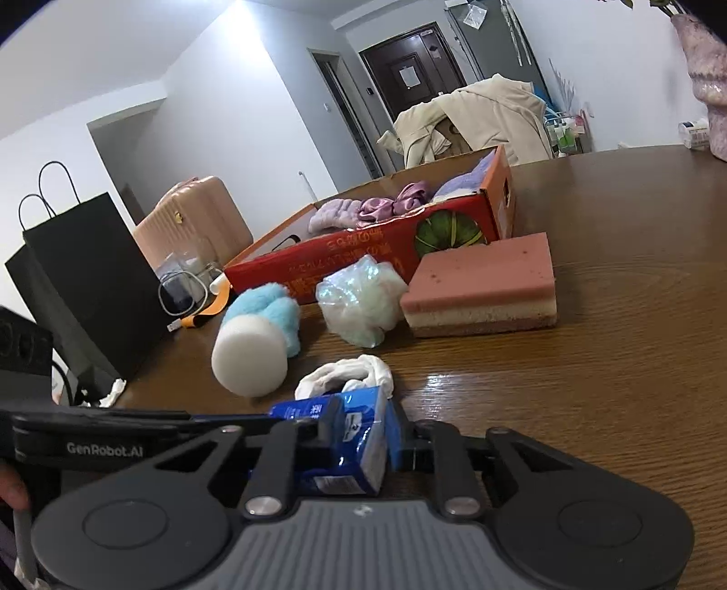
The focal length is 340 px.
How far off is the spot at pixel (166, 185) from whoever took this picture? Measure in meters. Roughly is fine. 3.29 meters
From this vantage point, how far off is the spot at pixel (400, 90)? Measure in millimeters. 3796 millimeters
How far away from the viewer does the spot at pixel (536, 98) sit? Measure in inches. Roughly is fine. 30 inches
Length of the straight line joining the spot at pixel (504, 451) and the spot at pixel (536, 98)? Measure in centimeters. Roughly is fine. 110 centimeters
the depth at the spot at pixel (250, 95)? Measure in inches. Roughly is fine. 93 inches
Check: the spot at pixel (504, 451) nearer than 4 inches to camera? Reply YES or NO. YES
